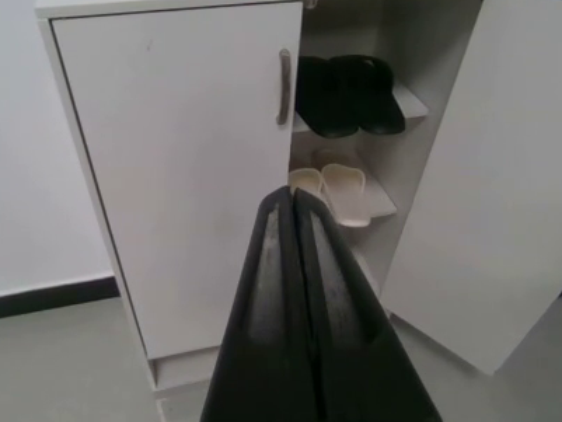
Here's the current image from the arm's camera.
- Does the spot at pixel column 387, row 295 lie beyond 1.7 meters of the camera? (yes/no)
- No
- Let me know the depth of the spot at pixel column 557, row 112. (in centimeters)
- 63.1 centimeters
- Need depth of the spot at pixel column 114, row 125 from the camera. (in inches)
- 21.2 inches
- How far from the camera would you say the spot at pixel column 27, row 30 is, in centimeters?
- 72.6 centimeters
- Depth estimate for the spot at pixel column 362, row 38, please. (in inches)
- 36.3 inches
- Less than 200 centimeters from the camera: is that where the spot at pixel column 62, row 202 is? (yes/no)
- Yes
